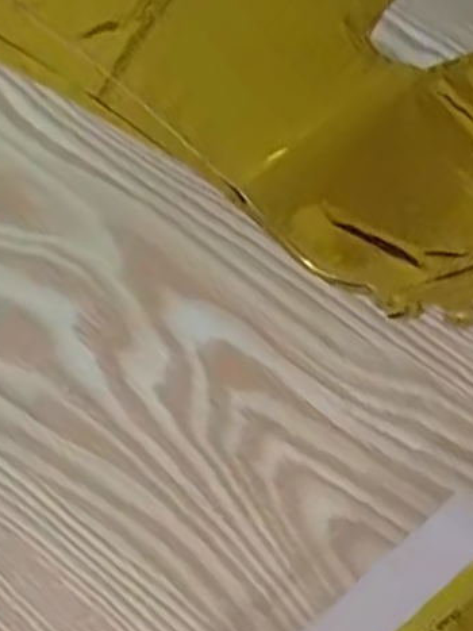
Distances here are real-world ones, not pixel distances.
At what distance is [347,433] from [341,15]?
0.25 meters

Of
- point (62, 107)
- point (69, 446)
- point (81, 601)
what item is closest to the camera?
point (81, 601)

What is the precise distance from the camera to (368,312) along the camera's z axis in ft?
1.26

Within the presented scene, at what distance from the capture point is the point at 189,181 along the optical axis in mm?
425

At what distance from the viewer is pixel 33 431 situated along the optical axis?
0.36 metres

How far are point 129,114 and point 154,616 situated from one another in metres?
0.26

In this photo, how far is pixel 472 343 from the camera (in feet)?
1.23

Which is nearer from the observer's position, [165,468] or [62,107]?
[165,468]

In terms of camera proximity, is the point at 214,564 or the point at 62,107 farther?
the point at 62,107

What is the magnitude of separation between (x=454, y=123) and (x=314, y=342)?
0.521ft

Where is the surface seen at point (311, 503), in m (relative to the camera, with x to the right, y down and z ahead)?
(0.031, 0.077, 0.339)

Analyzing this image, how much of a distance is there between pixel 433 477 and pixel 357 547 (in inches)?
1.77

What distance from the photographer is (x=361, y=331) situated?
1.246ft

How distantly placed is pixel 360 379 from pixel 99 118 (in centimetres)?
19.5

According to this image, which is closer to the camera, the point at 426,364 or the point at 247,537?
the point at 247,537

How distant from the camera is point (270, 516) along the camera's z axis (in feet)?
1.10

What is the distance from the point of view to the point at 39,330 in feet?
1.26

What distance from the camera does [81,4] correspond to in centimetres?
49.2

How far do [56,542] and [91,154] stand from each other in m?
0.20

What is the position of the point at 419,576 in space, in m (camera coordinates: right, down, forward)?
(0.068, 0.097, 0.302)

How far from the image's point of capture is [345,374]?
369 mm

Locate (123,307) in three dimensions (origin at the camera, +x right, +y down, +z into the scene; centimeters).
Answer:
(-5.1, -0.3, 38.9)

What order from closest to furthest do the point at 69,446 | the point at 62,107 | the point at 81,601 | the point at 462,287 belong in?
the point at 81,601 → the point at 69,446 → the point at 462,287 → the point at 62,107
